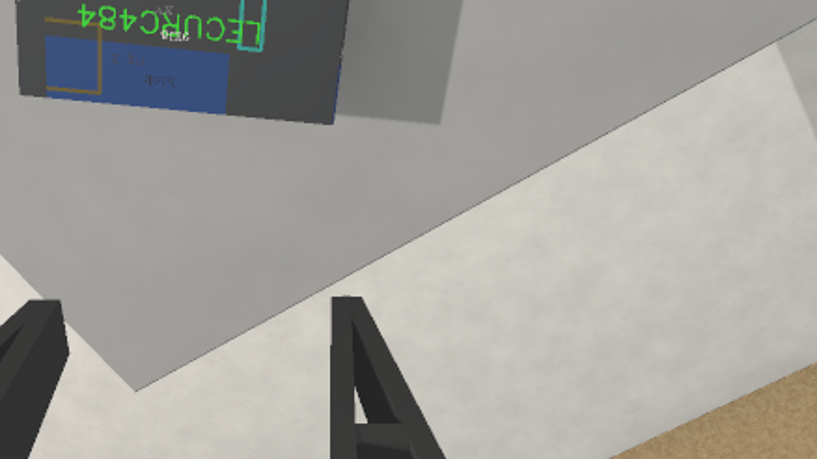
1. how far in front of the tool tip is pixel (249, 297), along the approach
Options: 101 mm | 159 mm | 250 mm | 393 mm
250 mm
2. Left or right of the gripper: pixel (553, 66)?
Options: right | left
right
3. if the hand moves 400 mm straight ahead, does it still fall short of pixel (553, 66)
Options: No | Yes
No
